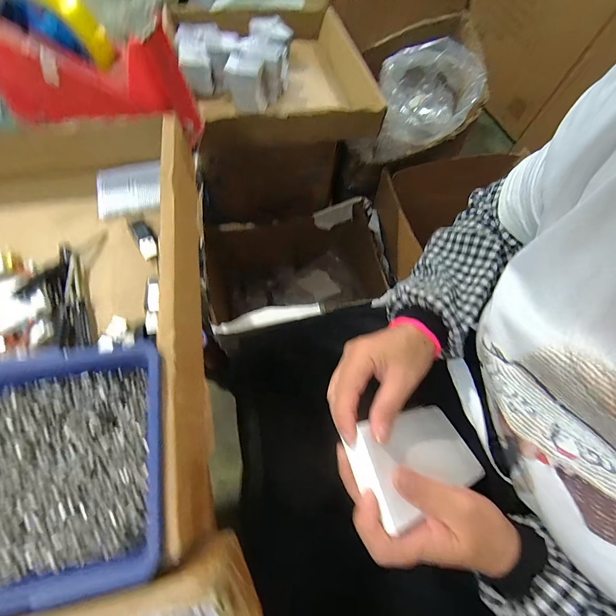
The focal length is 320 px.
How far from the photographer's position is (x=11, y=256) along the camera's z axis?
27.1cm

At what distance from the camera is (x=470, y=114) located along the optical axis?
66.0cm

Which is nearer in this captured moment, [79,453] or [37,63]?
[79,453]

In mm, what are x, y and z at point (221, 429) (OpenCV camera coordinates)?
(-240, 338, 879)

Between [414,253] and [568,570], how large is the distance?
1.848ft

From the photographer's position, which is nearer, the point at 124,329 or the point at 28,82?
the point at 124,329

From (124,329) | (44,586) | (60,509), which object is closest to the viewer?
(44,586)

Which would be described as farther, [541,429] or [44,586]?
[541,429]

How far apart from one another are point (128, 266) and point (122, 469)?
6.73 inches

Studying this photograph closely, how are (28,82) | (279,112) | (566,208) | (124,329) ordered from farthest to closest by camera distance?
(279,112)
(28,82)
(124,329)
(566,208)

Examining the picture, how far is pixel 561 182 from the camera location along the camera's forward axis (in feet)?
0.690

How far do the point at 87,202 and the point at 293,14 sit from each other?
27.36 inches

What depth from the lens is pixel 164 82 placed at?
0.286m

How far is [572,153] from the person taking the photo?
8.04 inches

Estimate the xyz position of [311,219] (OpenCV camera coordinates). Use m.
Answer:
(0.010, -0.222, 0.796)

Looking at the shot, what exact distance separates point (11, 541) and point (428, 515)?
9.97 inches

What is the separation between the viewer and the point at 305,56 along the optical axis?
0.769 meters

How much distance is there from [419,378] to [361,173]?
61.2 cm

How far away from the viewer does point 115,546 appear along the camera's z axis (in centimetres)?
16.8

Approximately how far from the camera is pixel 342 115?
53.8 cm

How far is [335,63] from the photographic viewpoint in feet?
2.527

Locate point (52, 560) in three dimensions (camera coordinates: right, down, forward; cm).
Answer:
(-13.3, 13.2, 16.5)
